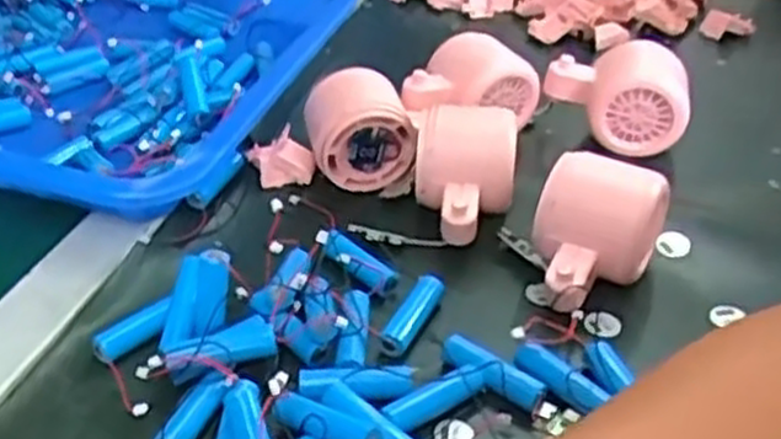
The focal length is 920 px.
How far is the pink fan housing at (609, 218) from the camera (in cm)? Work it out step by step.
Opposite edges: (541, 192), (660, 234)
Actual span ≈ 6.3 cm
Span in the image = √((660 − 541)² + (234 − 192)²) = 126 px
Distance = focal length × actual span / span in the image = 920 × 6.3 / 126 = 46.0 cm
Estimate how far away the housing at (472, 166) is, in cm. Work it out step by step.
Opposite edges: (465, 106), (465, 245)
Actual span ≈ 7.6 cm
Span in the image = 245 − 106 = 139 px
Distance = focal length × actual span / span in the image = 920 × 7.6 / 139 = 50.3 cm
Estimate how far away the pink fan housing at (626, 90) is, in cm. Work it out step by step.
Opposite edges: (543, 90), (689, 90)
Actual span ≈ 9.1 cm
Span in the image = 689 − 543 = 146 px
Distance = focal length × actual span / span in the image = 920 × 9.1 / 146 = 57.3 cm
